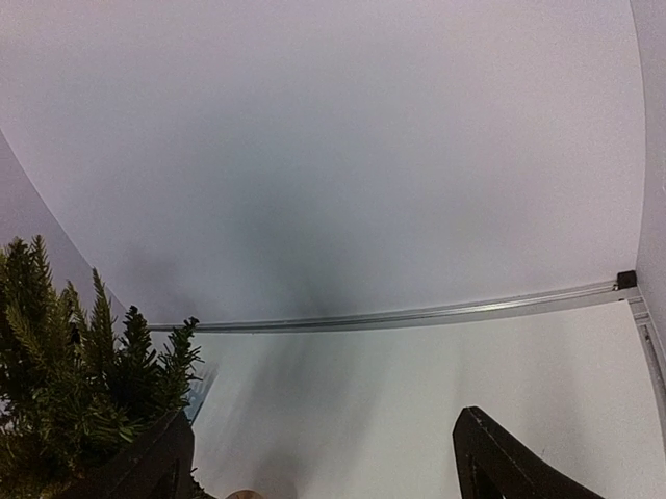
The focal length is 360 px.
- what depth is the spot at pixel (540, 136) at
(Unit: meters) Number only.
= 0.341
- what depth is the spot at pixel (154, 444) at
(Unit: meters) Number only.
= 0.072
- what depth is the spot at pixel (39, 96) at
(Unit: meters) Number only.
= 0.514
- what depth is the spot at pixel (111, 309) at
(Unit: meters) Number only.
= 0.864
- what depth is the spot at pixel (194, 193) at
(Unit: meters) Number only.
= 0.555
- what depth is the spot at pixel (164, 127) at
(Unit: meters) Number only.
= 0.487
